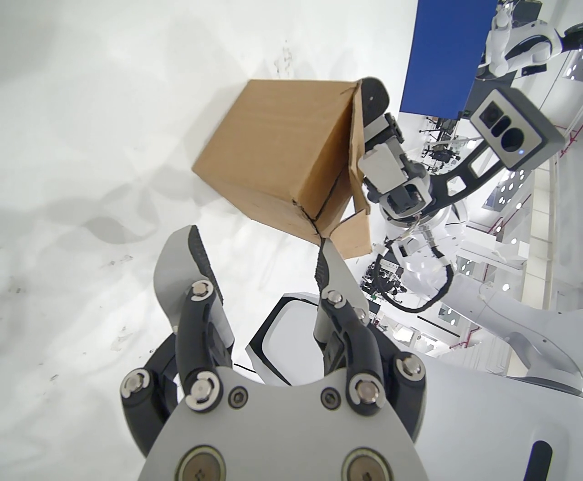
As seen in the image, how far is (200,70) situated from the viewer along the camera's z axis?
4.77 inches

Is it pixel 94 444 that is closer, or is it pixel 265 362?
pixel 94 444

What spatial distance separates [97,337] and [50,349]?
2.4 centimetres

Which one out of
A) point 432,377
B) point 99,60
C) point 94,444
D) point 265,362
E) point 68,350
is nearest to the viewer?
point 99,60

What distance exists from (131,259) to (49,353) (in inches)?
2.65

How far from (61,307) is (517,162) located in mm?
316

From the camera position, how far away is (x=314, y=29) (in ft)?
0.587

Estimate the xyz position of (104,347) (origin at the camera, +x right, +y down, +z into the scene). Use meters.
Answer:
(-0.120, 0.067, 0.138)

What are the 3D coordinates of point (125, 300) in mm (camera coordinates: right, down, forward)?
(-104, 36, 140)

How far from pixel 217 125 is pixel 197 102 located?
1.9 cm

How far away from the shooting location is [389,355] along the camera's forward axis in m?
0.076

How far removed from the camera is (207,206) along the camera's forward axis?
0.540 feet

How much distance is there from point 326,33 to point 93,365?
1.084 ft

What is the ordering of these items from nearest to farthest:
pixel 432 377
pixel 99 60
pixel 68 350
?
1. pixel 99 60
2. pixel 68 350
3. pixel 432 377

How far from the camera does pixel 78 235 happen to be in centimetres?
10.5

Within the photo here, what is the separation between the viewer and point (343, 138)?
12.4cm

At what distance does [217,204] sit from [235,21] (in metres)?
0.117

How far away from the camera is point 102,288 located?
4.90 inches

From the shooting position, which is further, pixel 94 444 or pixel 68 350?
pixel 94 444

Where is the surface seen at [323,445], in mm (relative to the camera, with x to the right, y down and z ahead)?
(9, 47, 49)

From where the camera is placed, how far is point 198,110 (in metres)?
0.130

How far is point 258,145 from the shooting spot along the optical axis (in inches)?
4.95

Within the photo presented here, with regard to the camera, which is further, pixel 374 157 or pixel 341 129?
pixel 374 157
